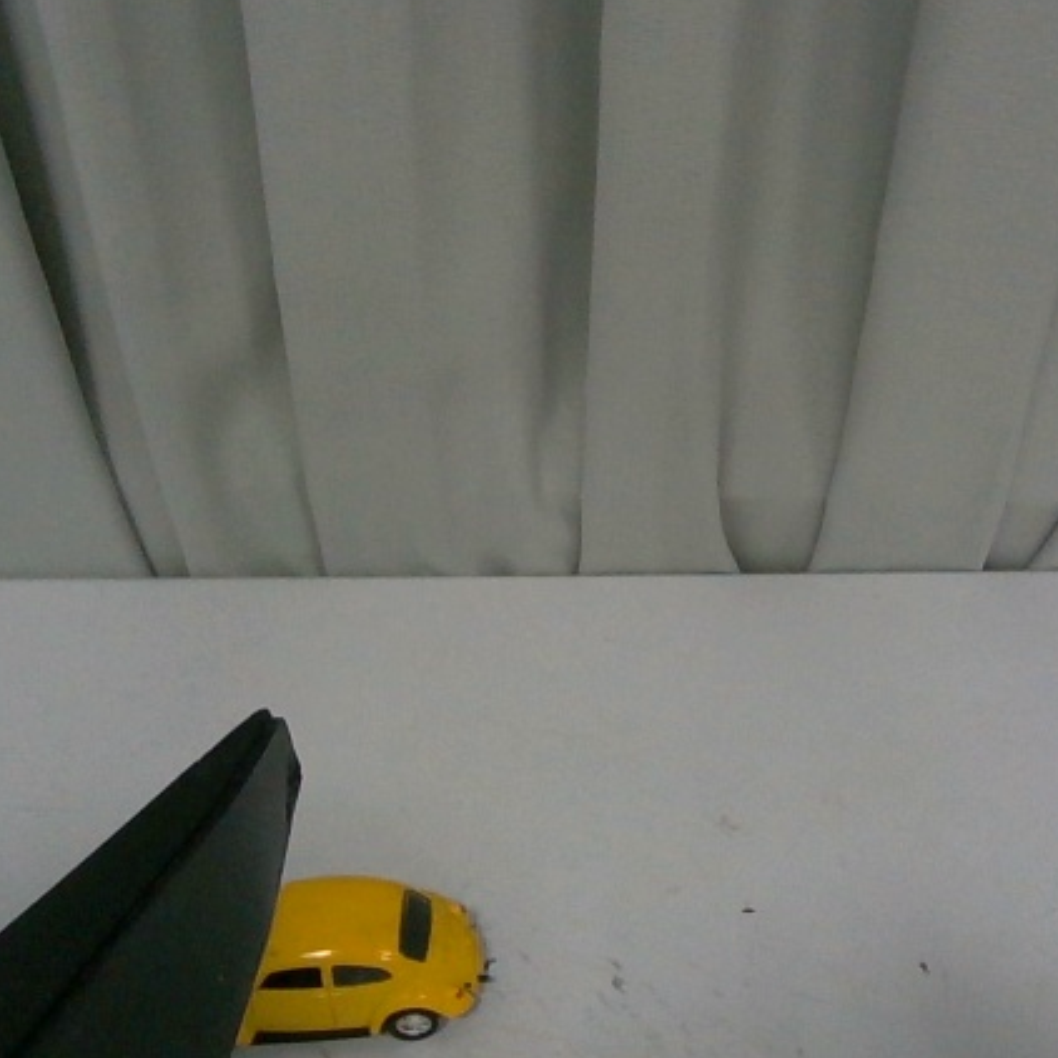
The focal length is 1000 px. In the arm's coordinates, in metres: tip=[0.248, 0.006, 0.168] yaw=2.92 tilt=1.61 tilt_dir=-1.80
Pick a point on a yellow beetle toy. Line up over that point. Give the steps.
Yellow beetle toy: pixel (367, 963)
Spot straight below the gripper: below the picture
Error right in the picture ≈ -0.079 m
Error up in the picture ≈ 0.137 m
Picture right, in the arm's axes = (cos(yaw), sin(yaw)) = (cos(2.92), sin(2.92)) = (-0.976, 0.220)
Picture up, in the arm's axes = (-sin(yaw), cos(yaw)) = (-0.220, -0.976)
Move = error right × picture right + error up × picture up = -0.079 × (-0.976, 0.220) + 0.137 × (-0.220, -0.976) = (0.047, -0.151) m
Target = tip + move = (0.248, 0.006) + (0.047, -0.151) = (0.295, -0.145) m
Length of the move = √(0.047² + (-0.151)²) = 0.158 m
Lined up before the move (within 0.02 m)? 0.158 ≥ 0.02, so no
